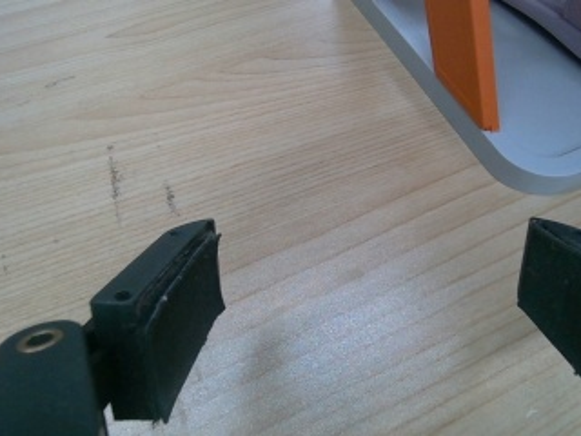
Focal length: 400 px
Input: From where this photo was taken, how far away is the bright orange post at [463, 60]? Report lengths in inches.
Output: Estimated at 5.6in.
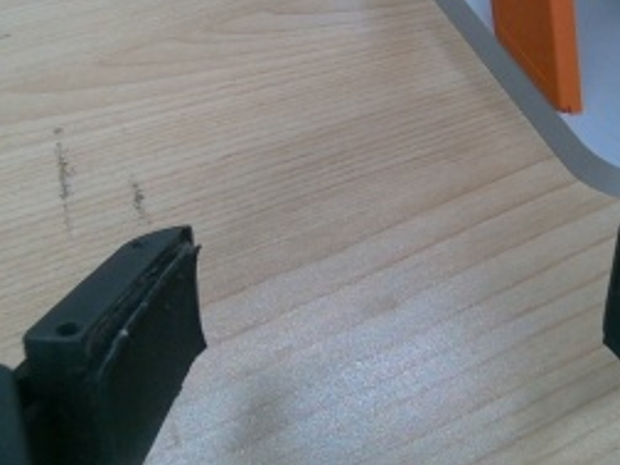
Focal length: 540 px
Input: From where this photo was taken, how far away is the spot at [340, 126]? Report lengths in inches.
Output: Estimated at 6.7in.
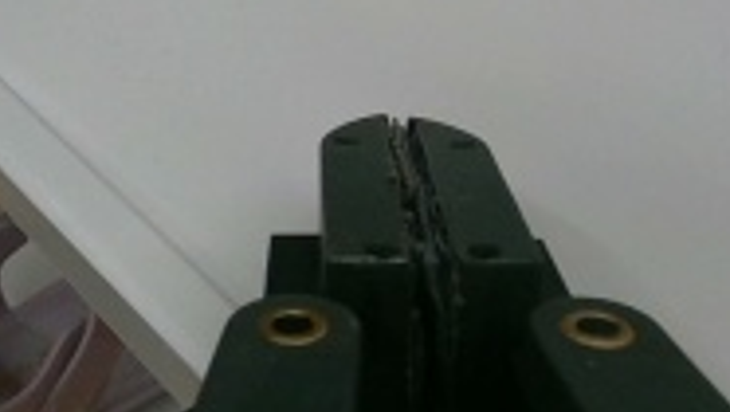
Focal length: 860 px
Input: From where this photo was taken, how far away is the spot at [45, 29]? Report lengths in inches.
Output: Estimated at 5.5in.
